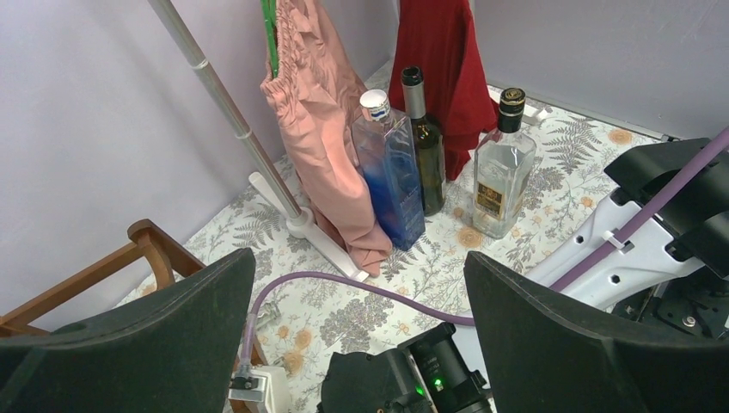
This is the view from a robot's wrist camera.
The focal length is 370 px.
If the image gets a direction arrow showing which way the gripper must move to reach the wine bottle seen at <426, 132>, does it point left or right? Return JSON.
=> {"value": "right"}
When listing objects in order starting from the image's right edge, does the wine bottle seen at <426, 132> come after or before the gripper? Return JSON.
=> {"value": "before"}
